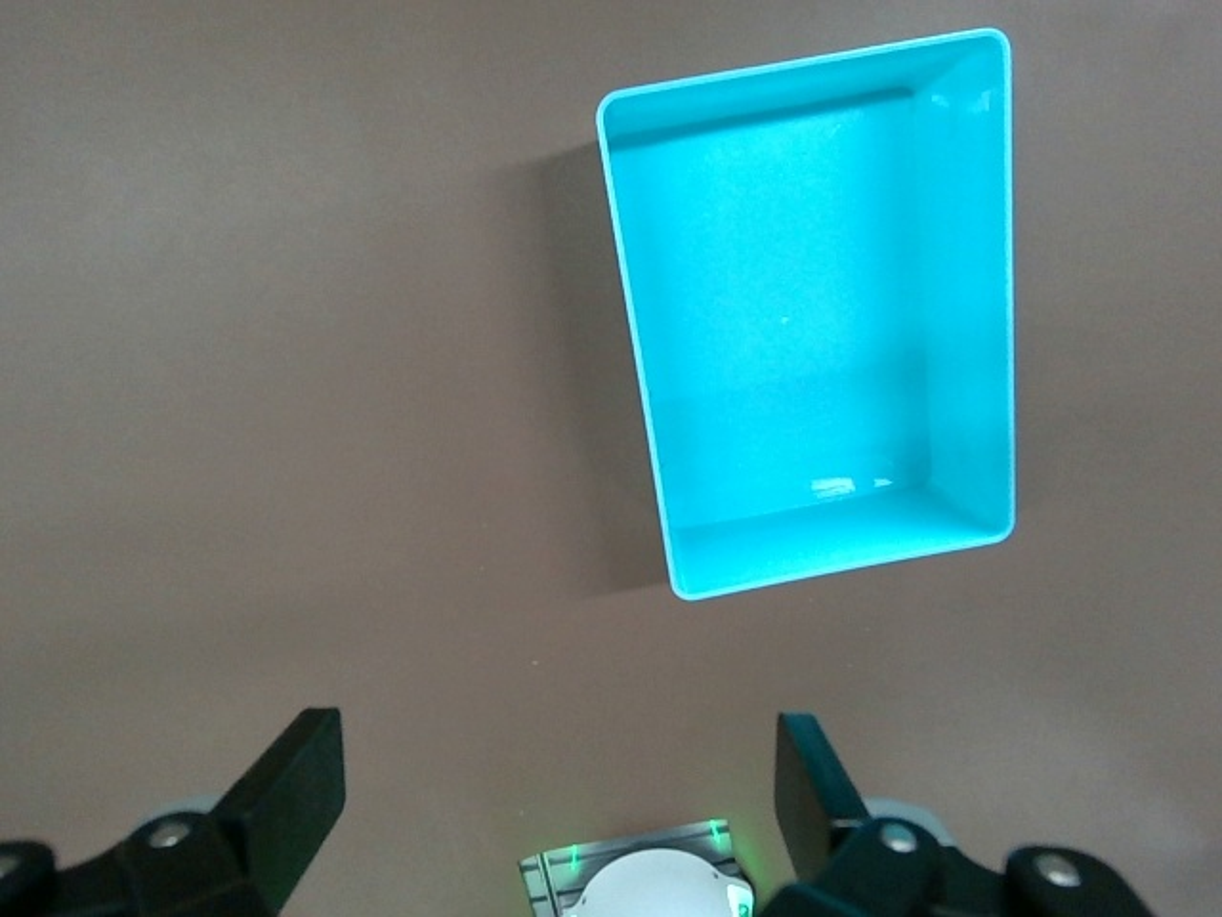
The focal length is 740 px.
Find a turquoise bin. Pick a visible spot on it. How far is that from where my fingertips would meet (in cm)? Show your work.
Where the fingertips would meet: pixel (567, 730), depth ≈ 16.4 cm
Turquoise bin: pixel (812, 209), depth ≈ 53.2 cm
Forward = object depth − fingertip depth = 53.2 − 16.4 = 36.8 cm
Right of the fingertips ≈ 15.3 cm
Down from the fingertips ≈ -24.2 cm
Total distance = √(forward² + right² + down²) = √(36.8² + 15.3² + (-24.2)²) = 46.6 cm
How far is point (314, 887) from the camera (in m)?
0.660
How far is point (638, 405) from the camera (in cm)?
56.3
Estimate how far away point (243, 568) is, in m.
0.577
